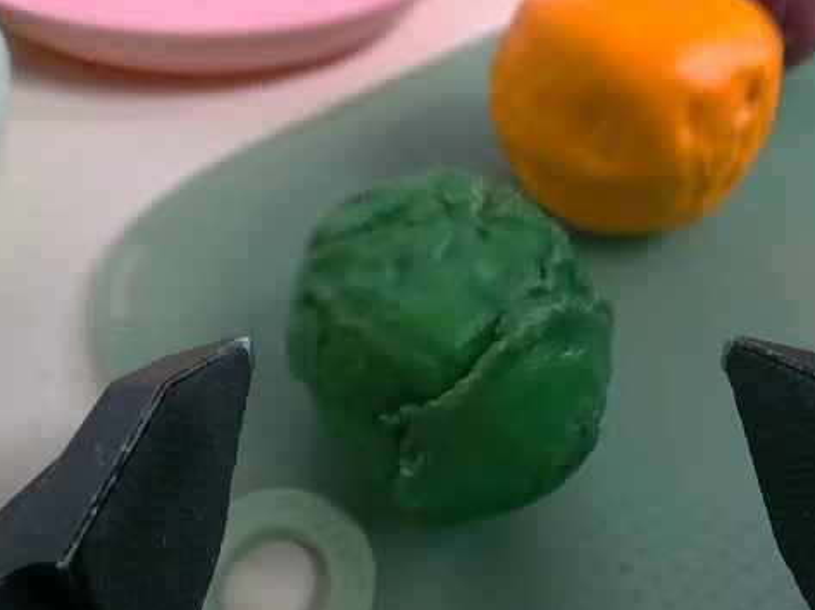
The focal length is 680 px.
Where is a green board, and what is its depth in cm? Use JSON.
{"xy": [636, 593], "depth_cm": 12.4}
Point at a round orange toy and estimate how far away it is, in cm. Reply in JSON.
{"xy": [636, 76], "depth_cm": 14.9}
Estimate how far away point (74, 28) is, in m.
0.204
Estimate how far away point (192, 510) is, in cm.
7.9
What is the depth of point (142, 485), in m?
0.068
